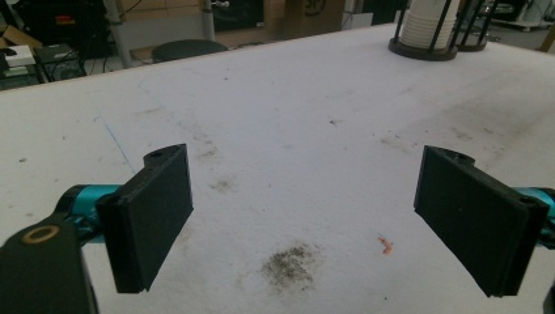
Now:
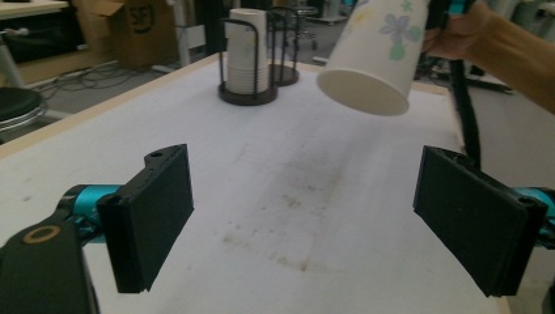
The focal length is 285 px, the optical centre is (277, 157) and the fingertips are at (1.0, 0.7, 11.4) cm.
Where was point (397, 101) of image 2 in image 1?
out of view
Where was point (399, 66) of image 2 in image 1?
out of view
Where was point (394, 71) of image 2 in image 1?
out of view
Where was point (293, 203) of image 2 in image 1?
[463, 136]
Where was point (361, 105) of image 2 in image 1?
out of view
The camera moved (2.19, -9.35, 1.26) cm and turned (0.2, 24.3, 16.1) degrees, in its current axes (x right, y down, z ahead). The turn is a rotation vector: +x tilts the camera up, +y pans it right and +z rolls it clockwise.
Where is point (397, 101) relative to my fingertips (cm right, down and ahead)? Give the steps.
Match in image 1: out of view, so can't triangulate
Depth by eye ≈ 18.6 cm
Right of the camera = (x − centre x) × depth / focal length = (397 − 277) × 18.6 / 285 = 7.8 cm
Down from the camera = (y − centre y) × depth / focal length = (101 − 157) × 18.6 / 285 = -3.7 cm
Offset = (right, down, depth) − fingertips = (7.8, -3.7, 18.6) − (1.0, 0.7, 11.4) = (6.8, -4.4, 7.2) cm
Between the fingers? no
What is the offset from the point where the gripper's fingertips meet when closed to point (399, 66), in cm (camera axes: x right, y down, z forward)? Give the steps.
Match in image 1: out of view, so can't triangulate
Depth by eye ≈ 18.1 cm
Right of the camera = (x − centre x) × depth / focal length = (399 − 277) × 18.1 / 285 = 7.7 cm
Down from the camera = (y − centre y) × depth / focal length = (66 − 157) × 18.1 / 285 = -5.8 cm
Offset = (right, down, depth) − fingertips = (7.7, -5.8, 18.1) − (1.0, 0.7, 11.4) = (6.7, -6.5, 6.7) cm
Between the fingers? no
